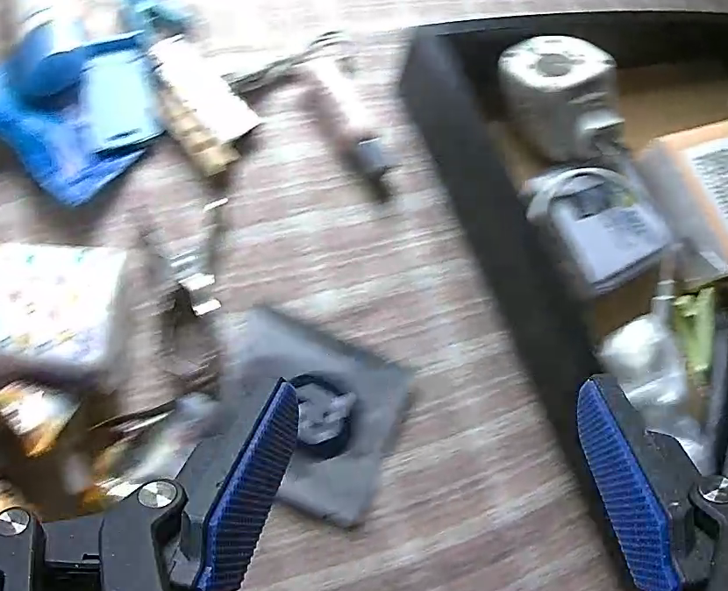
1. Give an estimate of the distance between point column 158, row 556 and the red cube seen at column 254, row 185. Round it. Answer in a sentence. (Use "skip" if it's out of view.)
skip
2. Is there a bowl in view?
nope
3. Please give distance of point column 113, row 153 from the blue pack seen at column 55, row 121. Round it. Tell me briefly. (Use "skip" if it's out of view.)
Roughly 4 cm.
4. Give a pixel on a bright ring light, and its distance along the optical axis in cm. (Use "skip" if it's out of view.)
skip
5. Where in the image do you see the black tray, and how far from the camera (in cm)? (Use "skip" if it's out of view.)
column 493, row 209, 24 cm
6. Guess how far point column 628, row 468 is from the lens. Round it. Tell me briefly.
Roughly 8 cm.
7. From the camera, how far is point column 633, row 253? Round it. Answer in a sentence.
The depth is 25 cm.
